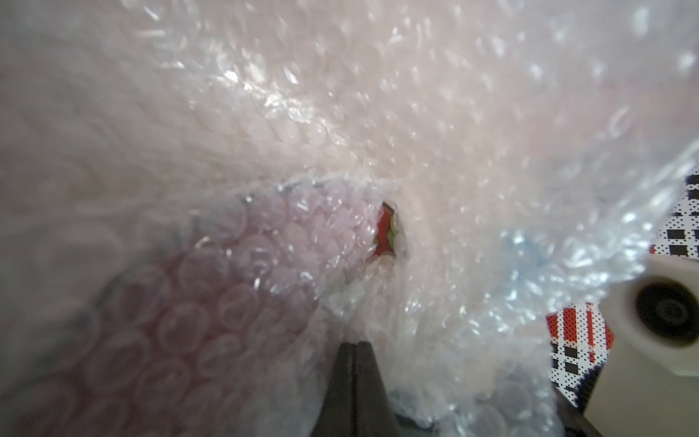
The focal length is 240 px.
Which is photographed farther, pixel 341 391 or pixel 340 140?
pixel 340 140

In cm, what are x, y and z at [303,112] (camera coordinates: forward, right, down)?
(8.4, -1.6, -3.3)

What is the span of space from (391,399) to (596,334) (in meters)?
0.717

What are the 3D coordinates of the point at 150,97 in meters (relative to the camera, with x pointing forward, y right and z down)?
(0.065, -0.054, -0.030)

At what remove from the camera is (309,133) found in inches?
3.35

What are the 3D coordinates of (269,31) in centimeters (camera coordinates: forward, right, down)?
(7.2, -2.4, -5.1)

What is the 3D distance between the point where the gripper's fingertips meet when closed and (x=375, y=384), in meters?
0.024

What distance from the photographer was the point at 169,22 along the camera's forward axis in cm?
6.5

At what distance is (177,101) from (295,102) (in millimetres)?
33

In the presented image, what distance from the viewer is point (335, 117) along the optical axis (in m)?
0.087

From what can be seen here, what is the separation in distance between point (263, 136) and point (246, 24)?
2.9 cm

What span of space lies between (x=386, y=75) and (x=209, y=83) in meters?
0.054

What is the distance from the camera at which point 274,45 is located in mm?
74

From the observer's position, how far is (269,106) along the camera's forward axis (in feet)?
0.260

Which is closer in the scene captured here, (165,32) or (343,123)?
(165,32)

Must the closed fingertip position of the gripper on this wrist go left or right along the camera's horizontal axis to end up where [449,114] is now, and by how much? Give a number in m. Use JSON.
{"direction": "right", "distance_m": 0.031}

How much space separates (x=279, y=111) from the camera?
0.081m

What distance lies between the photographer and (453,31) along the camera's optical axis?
0.066m

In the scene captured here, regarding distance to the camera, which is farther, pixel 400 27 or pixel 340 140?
pixel 340 140

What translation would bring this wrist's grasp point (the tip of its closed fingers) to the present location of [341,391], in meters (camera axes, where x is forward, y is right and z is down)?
(-0.025, -0.003, -0.003)

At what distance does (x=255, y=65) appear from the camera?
75mm

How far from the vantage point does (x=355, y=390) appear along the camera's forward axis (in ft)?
0.234

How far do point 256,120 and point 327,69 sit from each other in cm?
2.7
